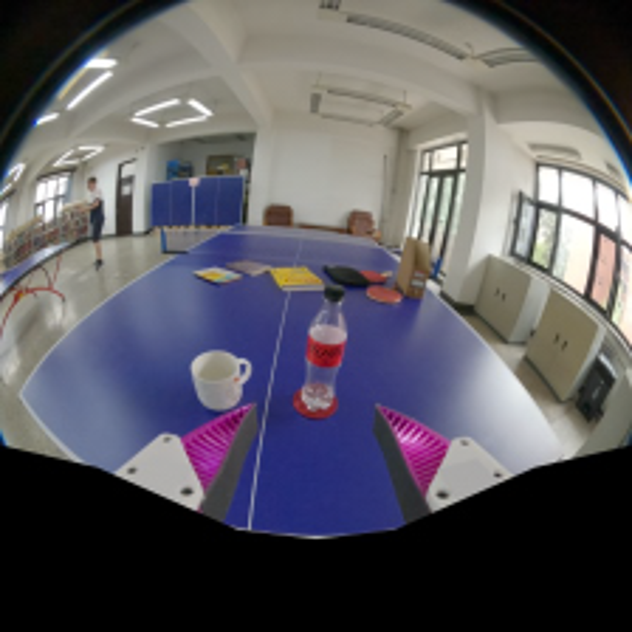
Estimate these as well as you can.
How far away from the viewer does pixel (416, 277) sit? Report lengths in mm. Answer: Depth: 1069 millimetres.
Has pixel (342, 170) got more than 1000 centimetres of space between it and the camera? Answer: no
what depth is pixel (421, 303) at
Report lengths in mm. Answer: It's roughly 1071 millimetres from the lens.
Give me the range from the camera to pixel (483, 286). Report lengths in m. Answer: 2.967 metres, roughly.
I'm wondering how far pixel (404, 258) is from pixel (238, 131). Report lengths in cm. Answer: It comes to 667.1 centimetres.
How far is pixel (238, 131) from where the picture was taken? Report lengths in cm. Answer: 508.3 centimetres.
